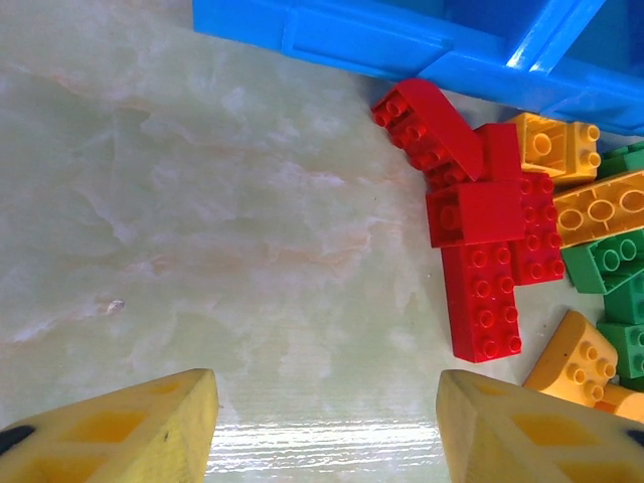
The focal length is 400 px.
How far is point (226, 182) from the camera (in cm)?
19.8
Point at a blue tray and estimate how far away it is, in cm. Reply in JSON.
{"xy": [561, 59], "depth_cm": 19.4}
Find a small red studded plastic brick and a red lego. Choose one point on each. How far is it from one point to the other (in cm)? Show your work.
Small red studded plastic brick: at (468, 213), depth ~ 20.1 cm
Red lego: at (479, 284), depth ~ 21.2 cm
Difference in the image plane ~ 3.8 cm
Depth difference = 21.2 - 20.1 = 1.1 cm
Total distance = sqrt(difference in the image plane**2 + depth difference**2) = sqrt(3.8**2 + 1.1**2) = 4.0 cm
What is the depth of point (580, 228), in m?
0.241
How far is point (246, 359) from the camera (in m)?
0.195
